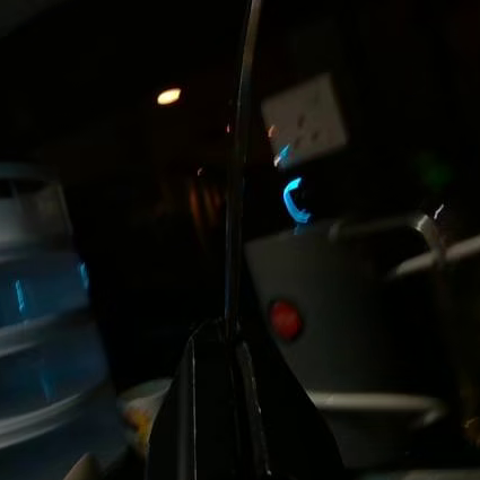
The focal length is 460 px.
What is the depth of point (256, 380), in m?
0.078
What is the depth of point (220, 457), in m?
0.065
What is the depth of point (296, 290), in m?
0.399
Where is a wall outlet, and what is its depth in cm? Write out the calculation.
Position in the image: (305, 118)
Edge pixels: (267, 132), (340, 110)
Apparent span = √((340 − 267)² + (132 − 110)²) = 76 px
Physical span ≈ 8.1 cm
Distance = focal length × physical span ÷ apparent span = 460 × 8.1 ÷ 76 = 49.0 cm
